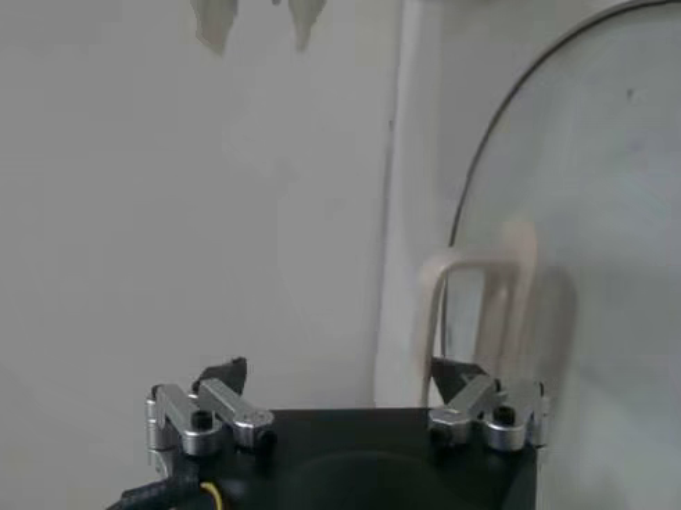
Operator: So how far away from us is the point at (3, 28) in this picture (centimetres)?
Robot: 51.4 cm
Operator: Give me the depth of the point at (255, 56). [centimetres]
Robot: 56.3 cm
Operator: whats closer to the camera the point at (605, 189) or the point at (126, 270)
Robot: the point at (605, 189)
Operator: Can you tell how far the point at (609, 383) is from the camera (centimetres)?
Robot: 19.6 cm
